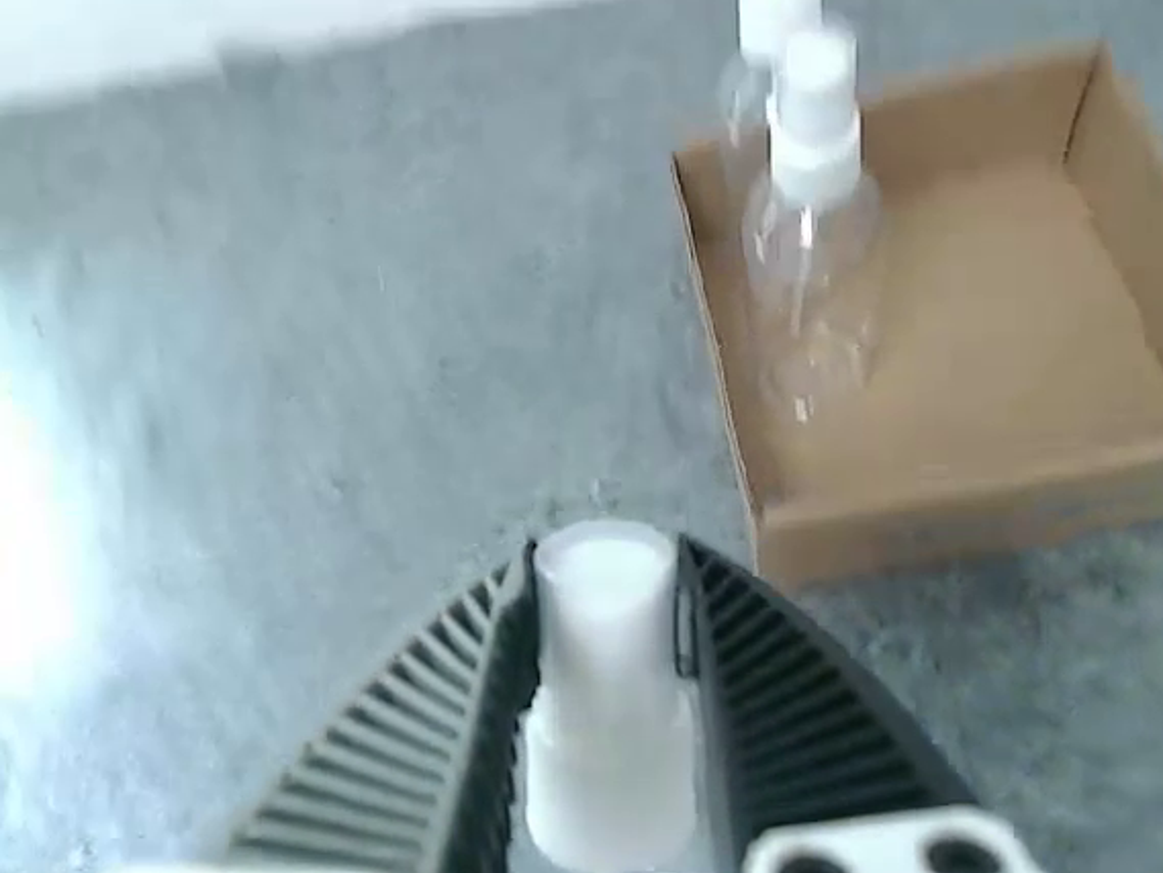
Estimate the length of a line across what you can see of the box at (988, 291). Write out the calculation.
Real span ≈ 16.3 cm
Endpoints: (941, 81), (1045, 542)
Span in the image = sqrt((1045 - 941)^2 + (542 - 81)^2) = 473 px
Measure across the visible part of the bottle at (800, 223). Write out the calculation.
Real span ≈ 3.8 cm
Endpoints: (742, 223), (877, 223)
Span in the image = 877 - 742 = 135 px
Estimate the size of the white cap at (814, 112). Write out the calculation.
Real span ≈ 4.6 cm
Endpoints: (814, 29), (814, 205)
Span in the image = 205 - 29 = 176 px
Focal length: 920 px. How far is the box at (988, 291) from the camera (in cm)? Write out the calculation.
Depth = focal length * real span / span in the image = 920 * 16.3 / 473 = 31.7 cm
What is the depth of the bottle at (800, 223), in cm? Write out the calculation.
Depth = focal length * real span / span in the image = 920 * 3.8 / 135 = 25.9 cm
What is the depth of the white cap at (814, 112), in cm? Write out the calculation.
Depth = focal length * real span / span in the image = 920 * 4.6 / 176 = 24.0 cm
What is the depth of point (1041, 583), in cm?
29.1
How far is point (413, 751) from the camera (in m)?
0.09
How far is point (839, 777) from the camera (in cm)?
8.8
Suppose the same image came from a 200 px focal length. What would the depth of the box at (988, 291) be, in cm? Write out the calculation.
Depth = focal length * real span / span in the image = 200 * 16.3 / 473 = 6.9 cm
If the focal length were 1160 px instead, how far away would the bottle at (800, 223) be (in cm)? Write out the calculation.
Depth = focal length * real span / span in the image = 1160 * 3.8 / 135 = 32.7 cm
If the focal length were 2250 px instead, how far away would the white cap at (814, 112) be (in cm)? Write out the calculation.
Depth = focal length * real span / span in the image = 2250 * 4.6 / 176 = 58.8 cm
